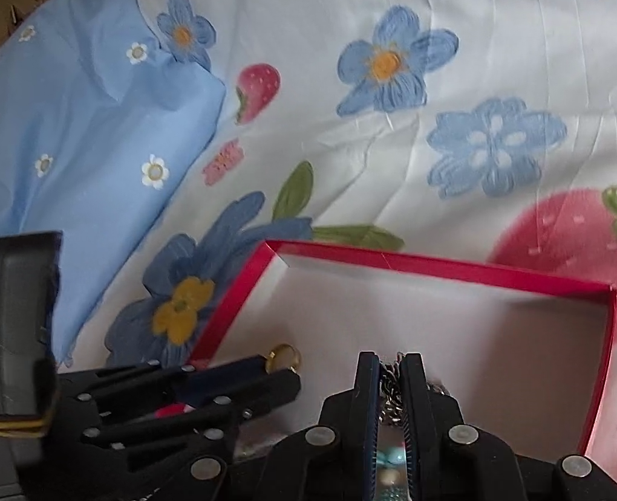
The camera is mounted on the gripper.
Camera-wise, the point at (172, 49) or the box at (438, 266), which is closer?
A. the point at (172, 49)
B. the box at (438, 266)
B. the box at (438, 266)
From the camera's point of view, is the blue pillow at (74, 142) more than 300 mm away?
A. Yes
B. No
A. Yes
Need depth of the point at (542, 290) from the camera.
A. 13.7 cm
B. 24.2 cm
A. 13.7 cm
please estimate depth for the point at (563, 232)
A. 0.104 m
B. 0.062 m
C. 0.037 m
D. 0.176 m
D. 0.176 m
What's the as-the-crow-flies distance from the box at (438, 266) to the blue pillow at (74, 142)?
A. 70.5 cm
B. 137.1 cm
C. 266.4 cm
A. 70.5 cm
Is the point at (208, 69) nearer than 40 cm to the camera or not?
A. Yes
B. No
B. No
